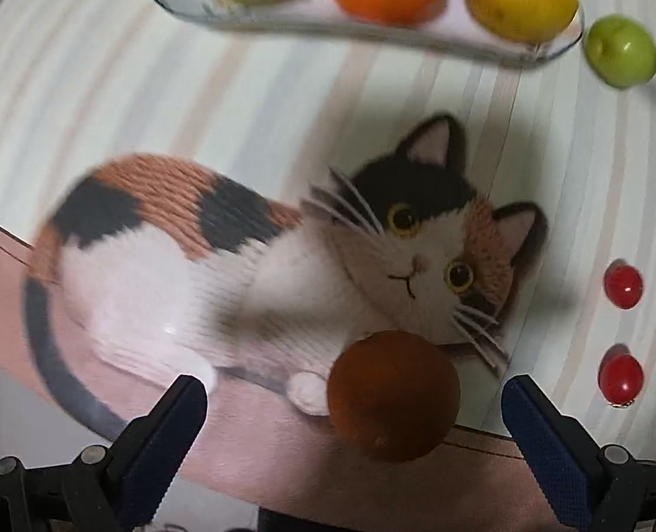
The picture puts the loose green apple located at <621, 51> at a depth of 13.9 cm.
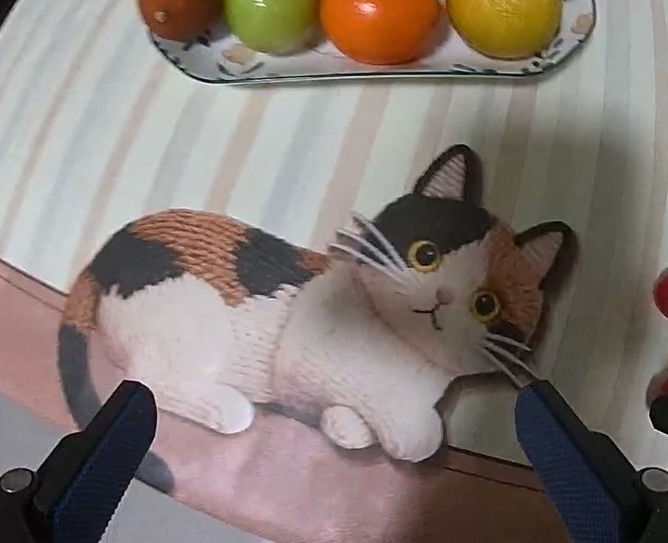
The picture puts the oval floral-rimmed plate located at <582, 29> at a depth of 20.3 cm.
